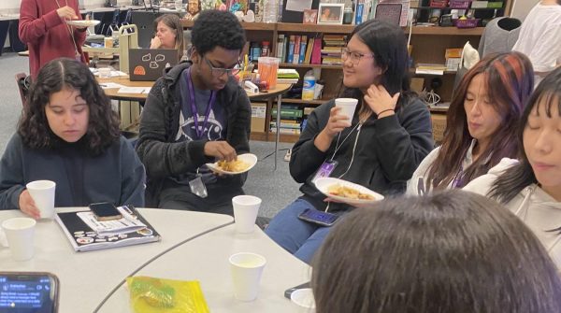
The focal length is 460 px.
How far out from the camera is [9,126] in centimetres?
465

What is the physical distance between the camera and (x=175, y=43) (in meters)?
4.19

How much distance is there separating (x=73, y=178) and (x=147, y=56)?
2098 millimetres

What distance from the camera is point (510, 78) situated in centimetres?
152

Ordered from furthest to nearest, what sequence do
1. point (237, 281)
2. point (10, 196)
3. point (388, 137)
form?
1. point (388, 137)
2. point (10, 196)
3. point (237, 281)

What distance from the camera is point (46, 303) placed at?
0.93 meters

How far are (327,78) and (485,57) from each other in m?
3.33

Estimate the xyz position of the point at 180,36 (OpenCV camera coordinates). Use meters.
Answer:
(-0.92, -1.10, 4.21)

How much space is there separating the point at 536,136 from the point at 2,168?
165cm

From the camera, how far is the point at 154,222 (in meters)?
1.39

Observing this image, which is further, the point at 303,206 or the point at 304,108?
the point at 304,108

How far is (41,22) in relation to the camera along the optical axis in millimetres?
3334

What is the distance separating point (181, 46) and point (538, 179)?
143 inches

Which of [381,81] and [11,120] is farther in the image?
[11,120]

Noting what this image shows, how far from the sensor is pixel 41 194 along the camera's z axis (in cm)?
129

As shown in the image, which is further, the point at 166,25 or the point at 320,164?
the point at 166,25

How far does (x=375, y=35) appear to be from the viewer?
1937mm

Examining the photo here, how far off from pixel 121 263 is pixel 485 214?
0.95 m

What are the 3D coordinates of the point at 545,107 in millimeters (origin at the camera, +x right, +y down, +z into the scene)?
(617, -113, 1064)

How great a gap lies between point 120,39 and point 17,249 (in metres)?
3.14

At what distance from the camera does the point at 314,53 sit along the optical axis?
461cm

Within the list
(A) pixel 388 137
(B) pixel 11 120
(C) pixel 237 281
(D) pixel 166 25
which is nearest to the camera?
(C) pixel 237 281

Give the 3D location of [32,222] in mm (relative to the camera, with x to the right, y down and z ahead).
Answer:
(-625, 167, 1151)
